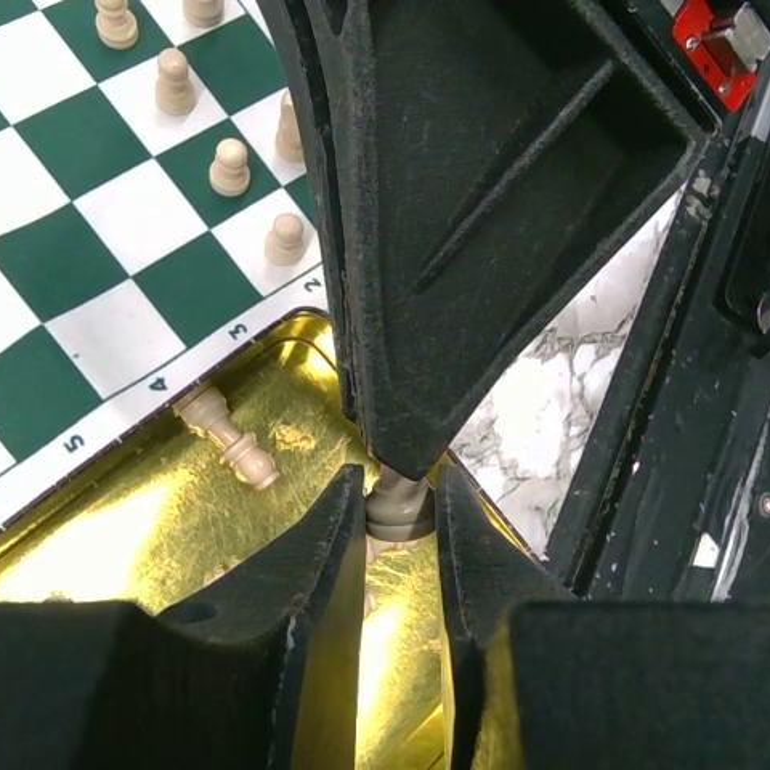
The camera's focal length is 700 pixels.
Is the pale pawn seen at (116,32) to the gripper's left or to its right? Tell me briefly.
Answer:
Should be left.
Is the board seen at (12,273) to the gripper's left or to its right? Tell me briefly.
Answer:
Should be left.
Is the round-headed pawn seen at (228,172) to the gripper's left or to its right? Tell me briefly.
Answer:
Should be left.
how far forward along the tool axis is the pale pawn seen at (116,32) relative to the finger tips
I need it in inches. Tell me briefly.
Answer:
Estimated 8.5 inches.
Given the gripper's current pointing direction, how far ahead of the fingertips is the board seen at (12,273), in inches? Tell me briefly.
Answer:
About 4.8 inches.
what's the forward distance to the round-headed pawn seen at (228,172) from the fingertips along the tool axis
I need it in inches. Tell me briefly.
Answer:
The round-headed pawn seen at (228,172): 6.4 inches.
